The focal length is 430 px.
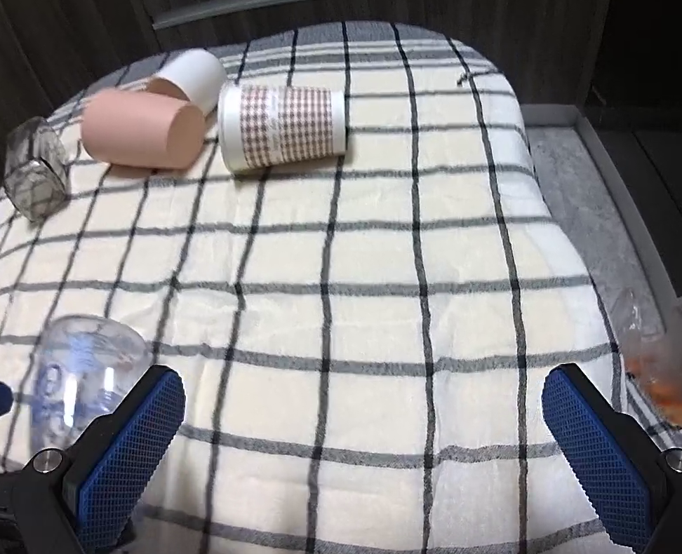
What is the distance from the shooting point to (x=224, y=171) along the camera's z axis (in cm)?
35.5

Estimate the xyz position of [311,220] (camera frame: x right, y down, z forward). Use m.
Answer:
(-0.021, -0.041, 0.311)

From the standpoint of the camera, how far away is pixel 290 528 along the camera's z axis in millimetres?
197

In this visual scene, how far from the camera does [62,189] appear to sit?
0.353 meters

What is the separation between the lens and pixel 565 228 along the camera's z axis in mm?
850

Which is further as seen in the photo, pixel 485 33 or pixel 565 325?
pixel 485 33

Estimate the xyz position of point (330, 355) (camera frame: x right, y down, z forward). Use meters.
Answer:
(-0.006, 0.046, 0.251)

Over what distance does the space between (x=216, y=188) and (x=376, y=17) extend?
66.0 centimetres

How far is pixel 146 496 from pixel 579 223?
0.942 m

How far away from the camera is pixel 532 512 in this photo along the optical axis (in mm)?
181

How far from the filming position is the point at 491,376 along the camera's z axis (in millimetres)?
228

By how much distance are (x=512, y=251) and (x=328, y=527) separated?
0.204m

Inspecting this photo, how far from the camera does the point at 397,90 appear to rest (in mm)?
387

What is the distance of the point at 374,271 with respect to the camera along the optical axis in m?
0.279

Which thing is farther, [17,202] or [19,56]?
[19,56]

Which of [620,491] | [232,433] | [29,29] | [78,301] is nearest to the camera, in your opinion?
[620,491]

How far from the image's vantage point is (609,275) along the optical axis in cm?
77.3

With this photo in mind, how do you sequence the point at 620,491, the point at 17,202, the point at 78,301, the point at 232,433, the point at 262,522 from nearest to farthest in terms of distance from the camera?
the point at 620,491 → the point at 262,522 → the point at 232,433 → the point at 78,301 → the point at 17,202

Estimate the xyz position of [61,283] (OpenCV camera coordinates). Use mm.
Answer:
(-236, 10, 309)

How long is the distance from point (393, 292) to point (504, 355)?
0.257ft

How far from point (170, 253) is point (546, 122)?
1026 mm

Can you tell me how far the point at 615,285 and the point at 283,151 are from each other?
0.760 metres
